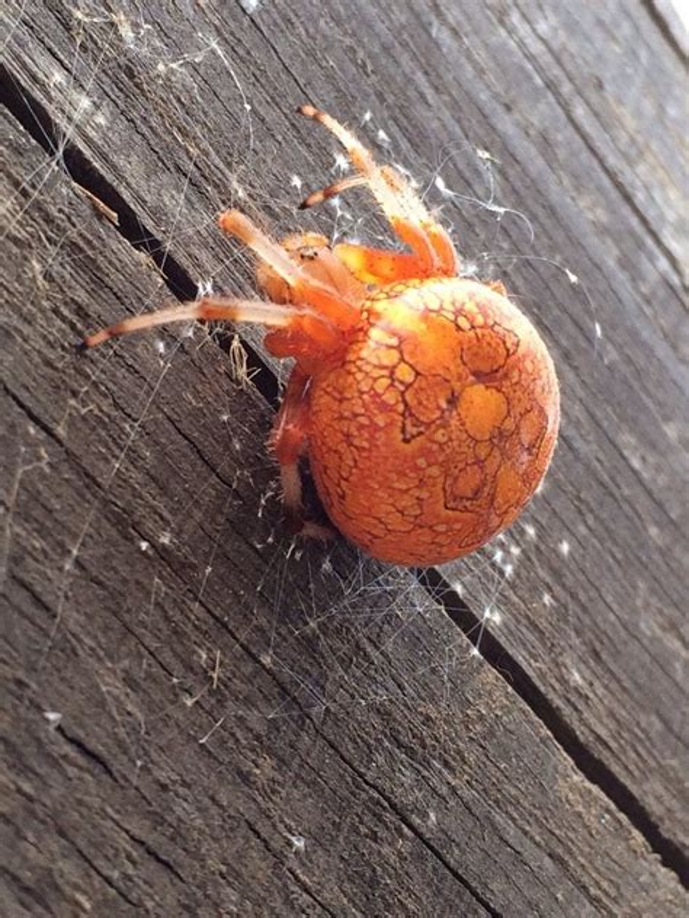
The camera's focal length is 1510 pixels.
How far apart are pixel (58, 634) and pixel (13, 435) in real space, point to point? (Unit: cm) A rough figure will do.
About 1 cm.

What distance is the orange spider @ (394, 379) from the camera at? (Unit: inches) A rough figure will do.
Close to 3 in.

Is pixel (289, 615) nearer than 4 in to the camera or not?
yes

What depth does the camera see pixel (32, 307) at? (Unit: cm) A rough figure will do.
The depth is 8 cm.

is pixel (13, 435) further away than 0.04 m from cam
yes

